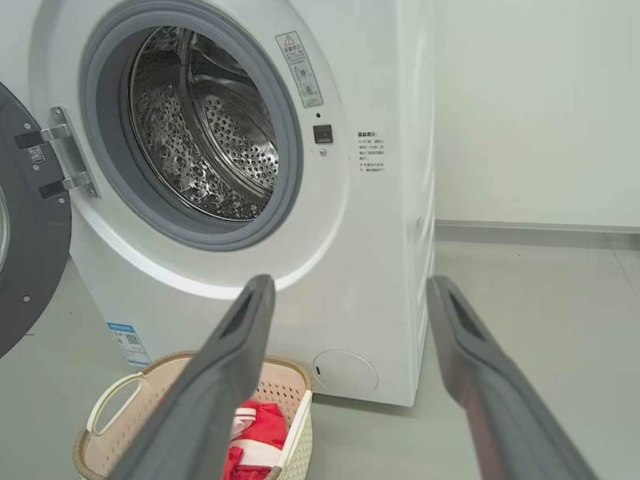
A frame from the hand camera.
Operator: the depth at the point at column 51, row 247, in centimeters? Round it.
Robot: 58 centimeters
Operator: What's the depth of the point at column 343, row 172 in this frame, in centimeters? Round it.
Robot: 49 centimeters
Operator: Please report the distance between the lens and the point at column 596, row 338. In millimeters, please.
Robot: 749 millimeters
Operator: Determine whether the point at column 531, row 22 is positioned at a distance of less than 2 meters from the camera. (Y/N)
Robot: Y
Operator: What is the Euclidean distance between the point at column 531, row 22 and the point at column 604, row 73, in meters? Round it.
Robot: 0.19 meters
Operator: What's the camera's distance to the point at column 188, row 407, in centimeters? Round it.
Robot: 7 centimeters
